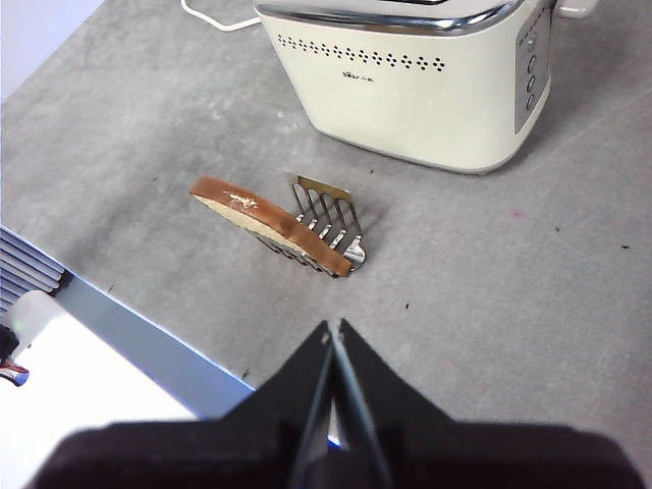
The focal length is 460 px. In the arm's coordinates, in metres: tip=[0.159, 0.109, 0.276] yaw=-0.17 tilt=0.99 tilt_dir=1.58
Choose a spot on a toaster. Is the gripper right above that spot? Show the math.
Toaster: pixel (408, 71)
Spot straight below the gripper: (428, 485)
Gap right in the picture ≈ 0.028 m, ignoring height (the point only appears left of the landing spot because of the viewpoint)
Gap up in the picture ≈ 0.275 m
Picture right, in the arm's axes = (cos(yaw), sin(yaw)) = (cos(-0.17), sin(-0.17)) = (0.986, -0.169)
Picture up, in the arm's axes = (-sin(yaw), cos(yaw)) = (0.169, 0.986)
Move = gap right × picture right + gap up × picture up = 0.028 × (0.986, -0.169) + 0.275 × (0.169, 0.986) = (0.074, 0.266) m
Goal = tip + move = (0.159, 0.109) + (0.074, 0.266) = (0.233, 0.375) m
Distance to move = √(0.074² + 0.266²) = 0.276 m
Lined up (within 0.02 m)? 0.276 ≥ 0.02, so no
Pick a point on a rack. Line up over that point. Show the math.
Rack: pixel (328, 218)
Spot straight below the gripper: (428, 485)
Gap right in the picture ≈ -0.075 m
Gap up in the picture ≈ 0.250 m
Picture right, in the arm's axes = (cos(yaw), sin(yaw)) = (cos(-0.17), sin(-0.17)) = (0.986, -0.169)
Picture up, in the arm's axes = (-sin(yaw), cos(yaw)) = (0.169, 0.986)
Move = gap right × picture right + gap up × picture up = -0.075 × (0.986, -0.169) + 0.250 × (0.169, 0.986) = (-0.032, 0.259) m
Goal = tip + move = (0.159, 0.109) + (-0.032, 0.259) = (0.127, 0.368) m
Distance to move = √((-0.032)² + 0.259²) = 0.261 m
Lined up already (within 0.02 m)? 0.261 ≥ 0.02, so no
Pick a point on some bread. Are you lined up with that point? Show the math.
Bread: pixel (267, 223)
Spot straight below the gripper: (428, 485)
Gap right in the picture ≈ -0.085 m
Gap up in the picture ≈ 0.153 m
Picture right, in the arm's axes = (cos(yaw), sin(yaw)) = (cos(-0.17), sin(-0.17)) = (0.986, -0.169)
Picture up, in the arm's axes = (-sin(yaw), cos(yaw)) = (0.169, 0.986)
Move = gap right × picture right + gap up × picture up = -0.085 × (0.986, -0.169) + 0.153 × (0.169, 0.986) = (-0.058, 0.165) m
Goal = tip + move = (0.159, 0.109) + (-0.058, 0.165) = (0.101, 0.274) m
Distance to move = √((-0.058)² + 0.165²) = 0.175 m
Lined up (within 0.02 m)? 0.175 ≥ 0.02, so no
